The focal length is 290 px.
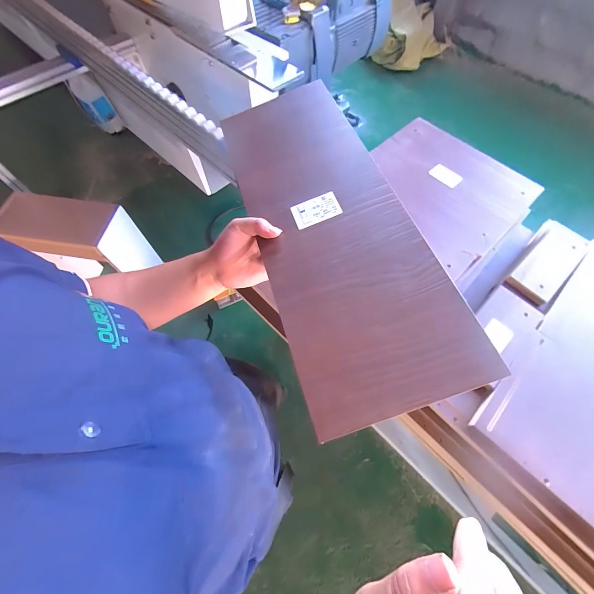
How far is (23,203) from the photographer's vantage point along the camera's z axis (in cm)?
110.5

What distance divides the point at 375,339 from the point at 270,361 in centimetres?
117.7

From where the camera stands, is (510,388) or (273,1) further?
(273,1)

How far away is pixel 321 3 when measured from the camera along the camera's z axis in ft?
3.31

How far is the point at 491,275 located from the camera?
68.3 cm

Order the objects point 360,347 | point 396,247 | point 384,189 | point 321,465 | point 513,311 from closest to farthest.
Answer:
point 360,347 < point 396,247 < point 384,189 < point 513,311 < point 321,465

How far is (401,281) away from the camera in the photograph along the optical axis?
321mm

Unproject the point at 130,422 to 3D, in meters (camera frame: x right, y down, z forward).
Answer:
(-0.117, 0.088, 0.204)

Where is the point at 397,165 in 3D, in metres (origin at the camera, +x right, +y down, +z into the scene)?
(0.228, -0.297, 0.658)

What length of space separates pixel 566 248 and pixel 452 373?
1.872ft

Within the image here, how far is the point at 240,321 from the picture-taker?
1473 mm

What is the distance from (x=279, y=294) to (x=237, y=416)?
0.15 m

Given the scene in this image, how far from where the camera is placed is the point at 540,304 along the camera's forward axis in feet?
1.84

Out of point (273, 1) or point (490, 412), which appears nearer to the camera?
point (490, 412)

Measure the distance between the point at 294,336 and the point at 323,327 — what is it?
1.34 inches

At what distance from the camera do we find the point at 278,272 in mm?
358

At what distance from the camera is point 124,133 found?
1.94m

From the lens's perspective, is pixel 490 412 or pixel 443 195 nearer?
pixel 490 412

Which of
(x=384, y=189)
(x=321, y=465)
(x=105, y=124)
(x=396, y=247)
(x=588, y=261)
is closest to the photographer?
(x=396, y=247)

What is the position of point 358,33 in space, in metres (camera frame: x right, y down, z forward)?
(0.253, -1.081, 1.190)

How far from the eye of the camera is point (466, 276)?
553 millimetres

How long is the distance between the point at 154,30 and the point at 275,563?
2041 millimetres
